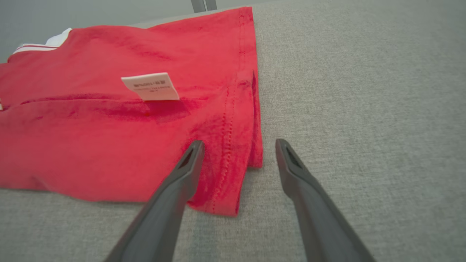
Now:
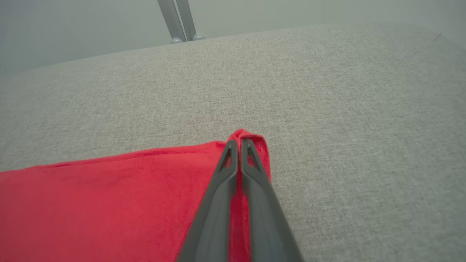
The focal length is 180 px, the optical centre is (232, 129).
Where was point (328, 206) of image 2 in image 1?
[321, 82]
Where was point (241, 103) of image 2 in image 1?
[260, 34]
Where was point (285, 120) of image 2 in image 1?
[293, 42]
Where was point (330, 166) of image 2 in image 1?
[325, 63]
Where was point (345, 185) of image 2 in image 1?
[335, 72]
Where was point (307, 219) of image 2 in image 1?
[305, 87]
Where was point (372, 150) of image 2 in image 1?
[358, 55]
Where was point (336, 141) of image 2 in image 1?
[331, 51]
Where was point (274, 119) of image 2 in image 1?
[284, 42]
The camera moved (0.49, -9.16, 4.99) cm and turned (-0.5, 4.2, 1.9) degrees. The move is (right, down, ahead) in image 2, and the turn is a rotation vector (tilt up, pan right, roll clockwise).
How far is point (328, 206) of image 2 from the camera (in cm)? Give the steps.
In image 1: (321, 82)
Lens distortion: small
Corrected for the turn = (321, 82) rotated by (0.5, -4.2, -1.9) degrees = (304, 79)
Disparity in y = 79 - 206 = -127 px
Pixels from centre = 79 - 129 = -50 px
Depth = (focal length * move down - pixels from centre * move ahead) / disparity = (180 * (-9.16) - (-50) * 4.99) / (-127) = (-1648.8 - (-249.5)) / (-127) = -1399.3 / (-127) = 11.0 cm
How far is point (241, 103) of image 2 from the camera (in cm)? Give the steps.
In image 1: (260, 34)
Lens distortion: small
Corrected for the turn = (260, 34) rotated by (0.5, -4.2, -1.9) degrees = (244, 32)
Disparity in y = 32 - 103 = -71 px
Pixels from centre = 32 - 129 = -97 px
Depth = (focal length * move down - pixels from centre * move ahead) / disparity = (180 * (-9.16) - (-97) * 4.99) / (-71) = (-1648.8 - (-484.03)) / (-71) = -1164.77 / (-71) = 16.4 cm
